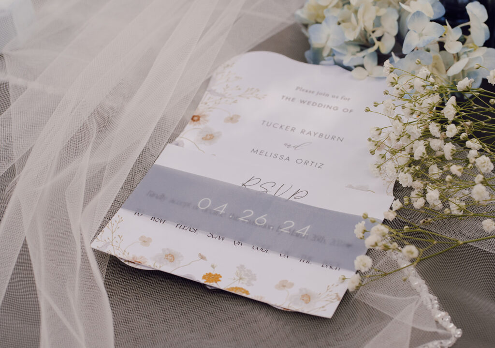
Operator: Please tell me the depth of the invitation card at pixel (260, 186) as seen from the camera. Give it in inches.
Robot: Roughly 14.5 in from the viewpoint.
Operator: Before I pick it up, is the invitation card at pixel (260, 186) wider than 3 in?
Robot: Yes.
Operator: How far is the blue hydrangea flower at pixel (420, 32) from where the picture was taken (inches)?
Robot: I'd estimate 15.5 in.
